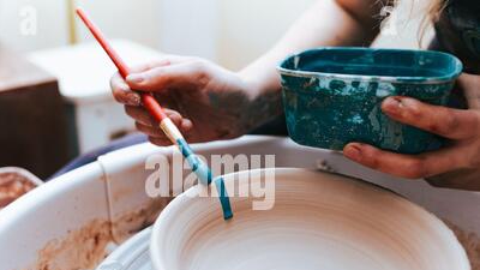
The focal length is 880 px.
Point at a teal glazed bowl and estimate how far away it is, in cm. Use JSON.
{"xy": [360, 94], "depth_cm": 65.8}
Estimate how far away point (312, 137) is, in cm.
70.0
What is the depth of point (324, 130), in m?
0.690
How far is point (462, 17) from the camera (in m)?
0.747
